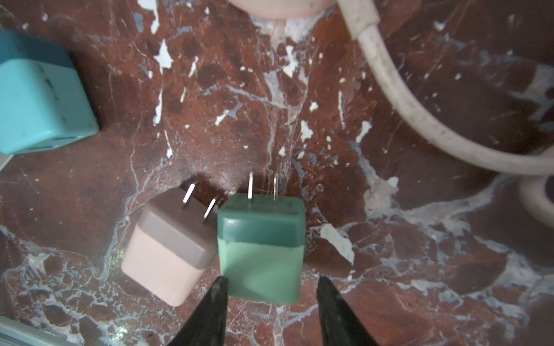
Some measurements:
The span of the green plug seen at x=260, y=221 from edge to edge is 4 cm.
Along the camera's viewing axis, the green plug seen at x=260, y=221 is 9 cm out.
